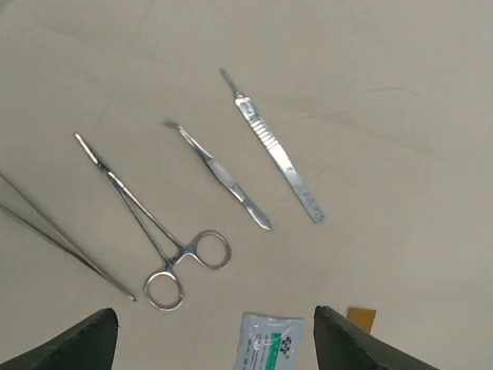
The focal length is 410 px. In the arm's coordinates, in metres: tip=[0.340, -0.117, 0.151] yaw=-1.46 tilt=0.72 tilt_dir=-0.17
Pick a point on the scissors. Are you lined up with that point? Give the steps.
Scissors: at (185, 250)
Going straight down, the gripper lands at: (176, 252)
Error right in the picture ≈ 0.006 m
Error up in the picture ≈ 0.001 m
Picture right, in the arm's axes = (cos(yaw), sin(yaw)) = (cos(-1.46), sin(-1.46)) = (0.111, -0.994)
Picture up, in the arm's axes = (-sin(yaw), cos(yaw)) = (0.994, 0.111)
Move = error right * picture right + error up * picture up = 0.006 * (0.111, -0.994) + 0.001 * (0.994, 0.111) = (0.002, -0.006) m
Goal = tip + move = (0.340, -0.117) + (0.002, -0.006) = (0.342, -0.123) m
Length of the move = sqrt(0.002^2 + (-0.006)^2) = 0.006 m
Lined up (within 0.02 m)? 0.006 < 0.02, so yes
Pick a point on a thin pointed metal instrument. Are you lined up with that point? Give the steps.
Thin pointed metal instrument: at (249, 111)
Going straight down, the gripper lands at: (176, 252)
Error right in the picture ≈ 0.049 m
Error up in the picture ≈ 0.094 m
Picture right, in the arm's axes = (cos(yaw), sin(yaw)) = (cos(-1.46), sin(-1.46)) = (0.111, -0.994)
Picture up, in the arm's axes = (-sin(yaw), cos(yaw)) = (0.994, 0.111)
Move = error right * picture right + error up * picture up = 0.049 * (0.111, -0.994) + 0.094 * (0.994, 0.111) = (0.099, -0.038) m
Goal = tip + move = (0.340, -0.117) + (0.099, -0.038) = (0.439, -0.155) m
Length of the move = sqrt(0.099^2 + (-0.038)^2) = 0.106 m
Lined up (within 0.02 m)? 0.106 >= 0.02, so no
